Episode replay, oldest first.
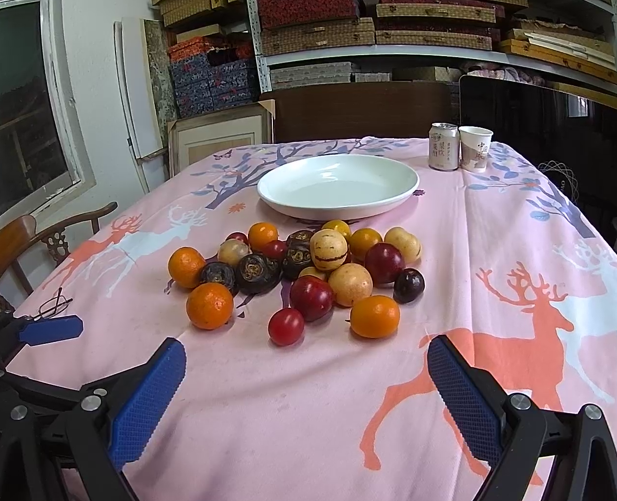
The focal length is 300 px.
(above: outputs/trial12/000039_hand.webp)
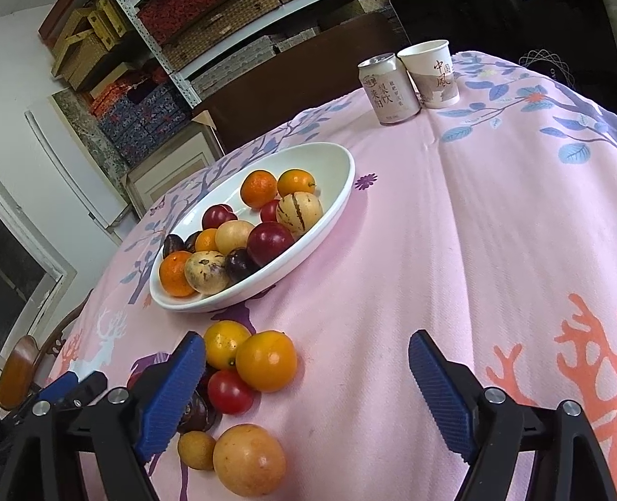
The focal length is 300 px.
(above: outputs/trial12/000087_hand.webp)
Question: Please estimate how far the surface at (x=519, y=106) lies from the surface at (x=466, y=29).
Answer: ~32.8 inches

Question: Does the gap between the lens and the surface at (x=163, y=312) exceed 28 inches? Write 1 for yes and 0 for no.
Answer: 0

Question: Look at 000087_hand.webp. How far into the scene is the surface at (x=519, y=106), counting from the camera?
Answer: Close to 9.4 inches.

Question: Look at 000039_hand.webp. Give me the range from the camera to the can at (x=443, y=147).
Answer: The can at (x=443, y=147) sits about 20.6 inches away.

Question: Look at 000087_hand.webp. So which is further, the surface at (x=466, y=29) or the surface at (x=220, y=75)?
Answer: The surface at (x=220, y=75) is the farther one.

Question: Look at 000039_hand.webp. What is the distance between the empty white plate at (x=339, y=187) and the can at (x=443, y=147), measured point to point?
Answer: Around 9.2 inches, point to point.

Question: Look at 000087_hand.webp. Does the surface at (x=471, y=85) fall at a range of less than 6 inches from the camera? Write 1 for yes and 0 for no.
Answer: 0

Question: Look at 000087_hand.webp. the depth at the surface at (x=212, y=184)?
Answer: Around 21.4 inches.

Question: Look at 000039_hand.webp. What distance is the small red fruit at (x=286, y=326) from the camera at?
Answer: Its depth is about 9.3 inches.

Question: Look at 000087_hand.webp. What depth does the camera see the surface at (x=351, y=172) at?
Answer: The surface at (x=351, y=172) sits about 10.0 inches away.

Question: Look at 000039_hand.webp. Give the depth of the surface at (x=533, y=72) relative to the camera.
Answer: The surface at (x=533, y=72) sits about 37.4 inches away.

